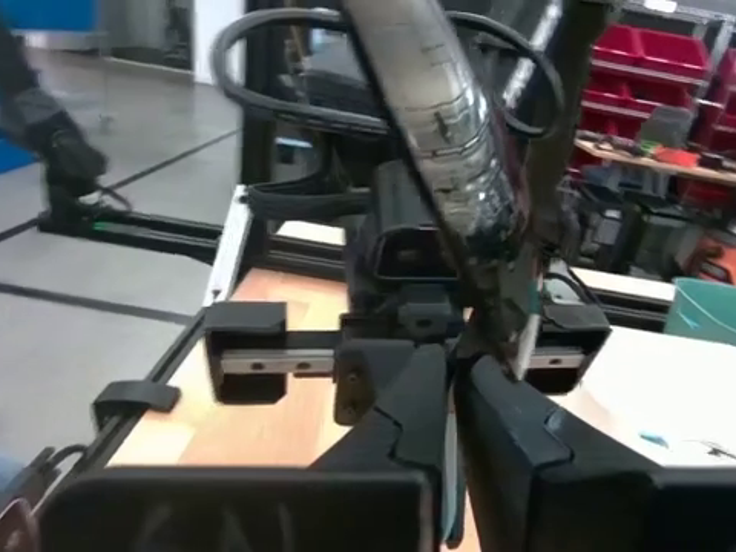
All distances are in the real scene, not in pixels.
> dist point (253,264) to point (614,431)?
45 centimetres
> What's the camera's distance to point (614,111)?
346 centimetres
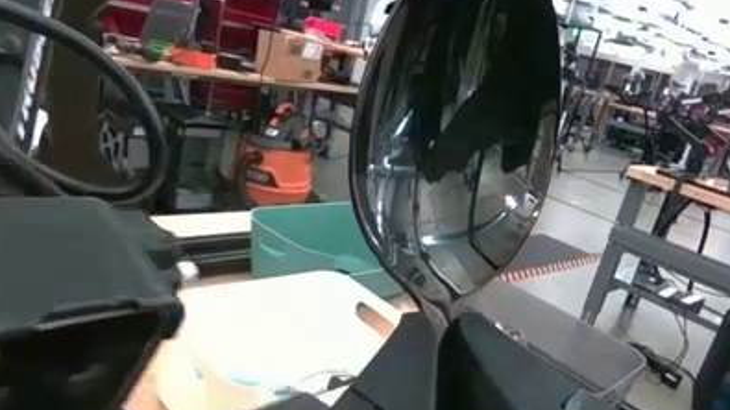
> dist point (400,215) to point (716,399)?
274 centimetres
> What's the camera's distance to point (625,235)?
280 centimetres
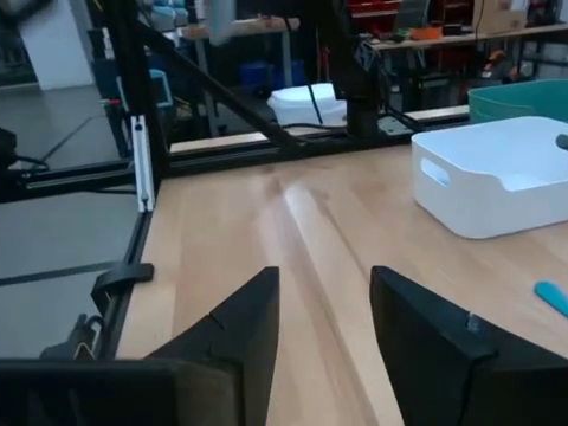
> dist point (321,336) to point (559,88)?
67 centimetres
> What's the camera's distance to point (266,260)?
41 centimetres
